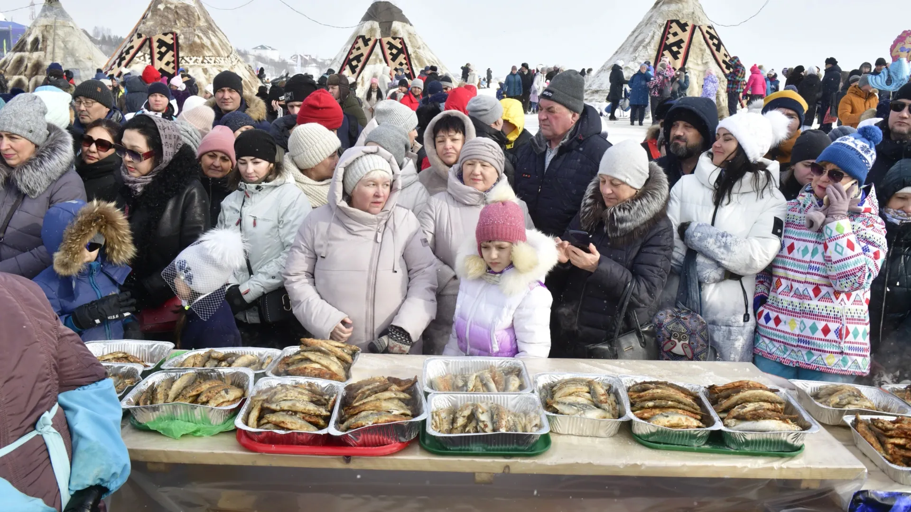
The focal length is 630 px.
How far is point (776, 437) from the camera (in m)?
2.396
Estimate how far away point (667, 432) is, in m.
2.434
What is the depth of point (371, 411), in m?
2.381
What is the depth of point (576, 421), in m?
2.508
